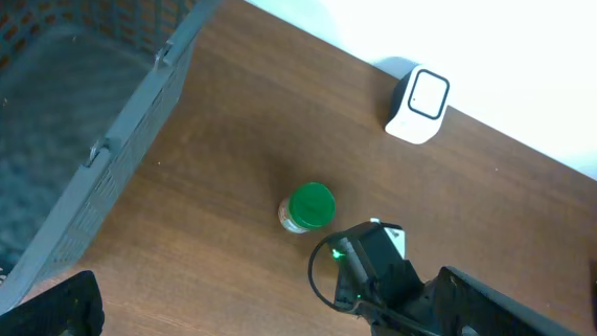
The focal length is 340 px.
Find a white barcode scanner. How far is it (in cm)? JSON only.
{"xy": [422, 87], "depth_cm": 64.1}
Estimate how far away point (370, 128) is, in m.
0.676
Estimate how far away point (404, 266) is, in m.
0.358
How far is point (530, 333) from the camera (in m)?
0.063
